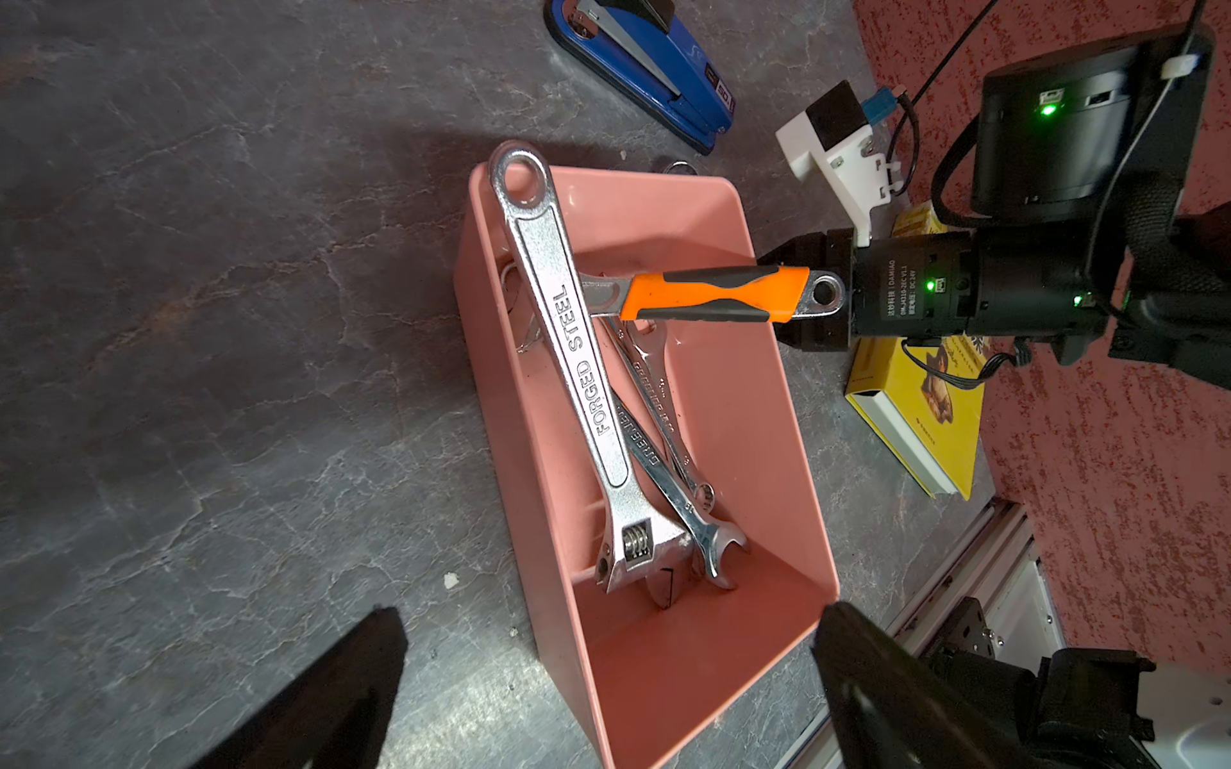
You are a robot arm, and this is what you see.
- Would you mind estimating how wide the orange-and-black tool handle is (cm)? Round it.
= 3
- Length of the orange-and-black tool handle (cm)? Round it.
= 9
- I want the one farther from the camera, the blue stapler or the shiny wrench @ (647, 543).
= blue stapler
